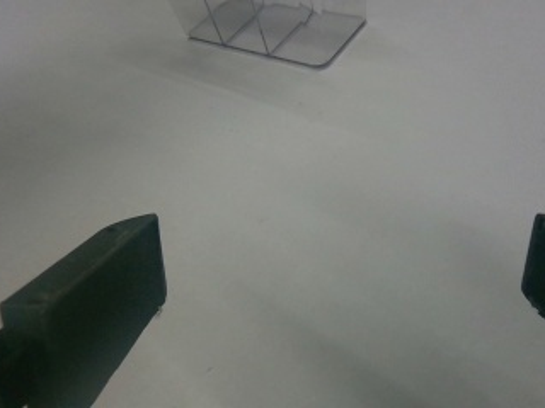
**Can you tell how far the spot at column 184, row 288 is from the camera?**
About 6.5 inches

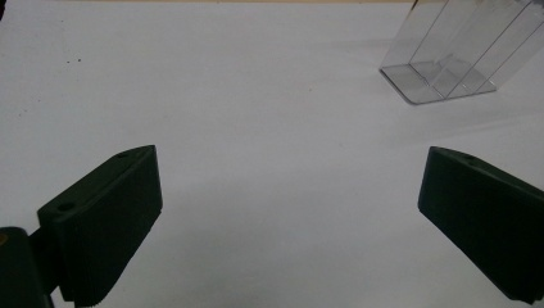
**Can you tell how far the spot at column 168, row 226 is from the camera?**
About 6.3 inches

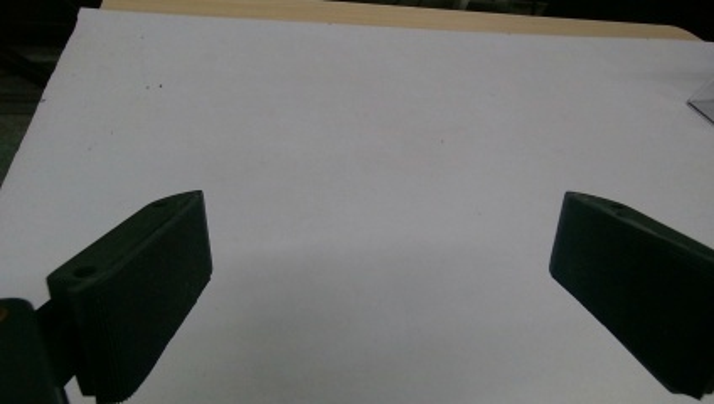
**Can you tell how far the spot at column 642, row 61 is from the camera?**
About 16.4 inches

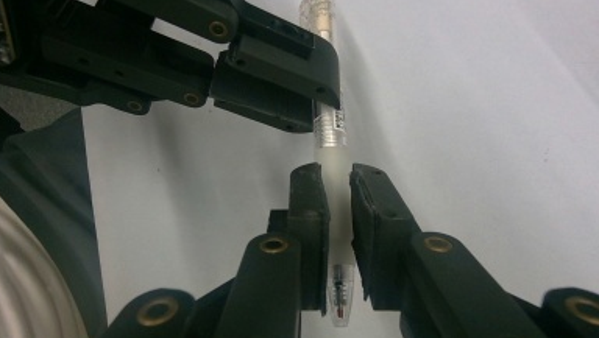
**Can you tell how far the spot at column 31, row 38 is from the camera?**
About 4.2 inches

